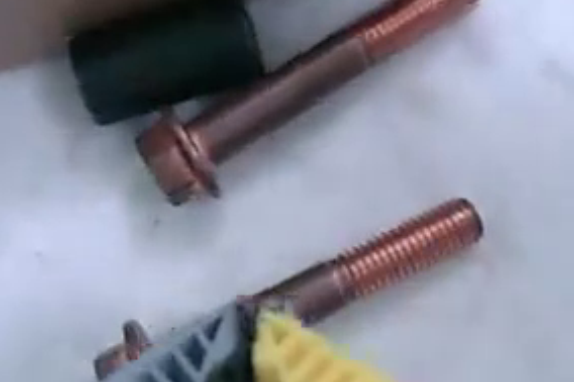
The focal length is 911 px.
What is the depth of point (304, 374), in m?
0.119
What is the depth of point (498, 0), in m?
0.229
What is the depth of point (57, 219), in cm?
21.7
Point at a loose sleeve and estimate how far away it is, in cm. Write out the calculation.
Pixel: (164, 55)
Edges: (78, 83), (254, 28)
Size in pixels = √((254 - 78)² + (83 - 28)²) = 184 px
Physical size ≈ 4.2 cm
Depth = focal length · physical size / size in pixels = 911 · 4.2 / 184 = 20.8 cm
